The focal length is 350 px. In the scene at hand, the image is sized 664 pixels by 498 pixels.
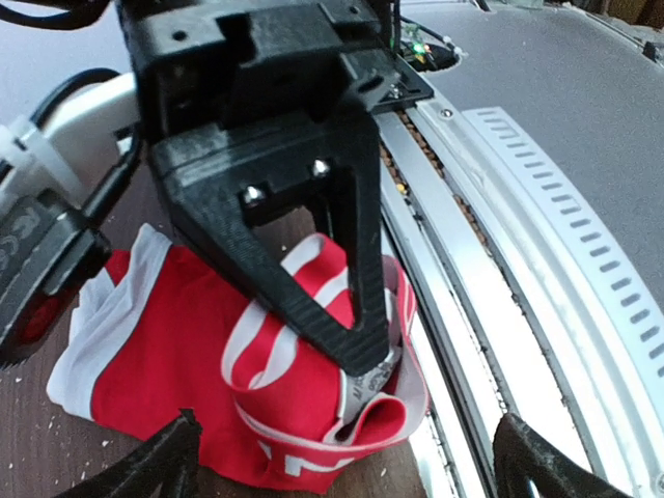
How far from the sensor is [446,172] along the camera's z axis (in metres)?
0.220

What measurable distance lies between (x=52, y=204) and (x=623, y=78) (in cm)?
51.7

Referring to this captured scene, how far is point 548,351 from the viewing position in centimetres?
14.4

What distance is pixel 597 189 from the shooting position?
0.637 feet

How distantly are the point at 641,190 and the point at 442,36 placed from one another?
28.3 cm

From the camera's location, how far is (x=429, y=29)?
13.98 inches

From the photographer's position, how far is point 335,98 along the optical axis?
8.8 centimetres

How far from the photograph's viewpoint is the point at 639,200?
0.184 meters

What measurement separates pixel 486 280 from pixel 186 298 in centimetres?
16.4

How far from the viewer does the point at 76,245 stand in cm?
7.5

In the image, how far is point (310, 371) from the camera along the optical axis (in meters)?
0.097

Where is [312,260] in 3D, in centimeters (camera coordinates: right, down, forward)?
(-0.9, 0.1, 10.7)

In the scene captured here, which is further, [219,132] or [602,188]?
[602,188]

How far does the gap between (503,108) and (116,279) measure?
0.322 m

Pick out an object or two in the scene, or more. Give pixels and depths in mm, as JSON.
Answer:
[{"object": "metal rail", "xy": [519, 270], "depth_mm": 170}, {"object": "red underwear", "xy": [166, 352], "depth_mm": 166}]

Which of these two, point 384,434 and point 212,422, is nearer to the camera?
point 384,434

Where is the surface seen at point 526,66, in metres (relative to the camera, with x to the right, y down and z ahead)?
(0.199, -0.207, 0.301)

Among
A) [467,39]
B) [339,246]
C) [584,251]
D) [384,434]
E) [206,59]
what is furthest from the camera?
[467,39]
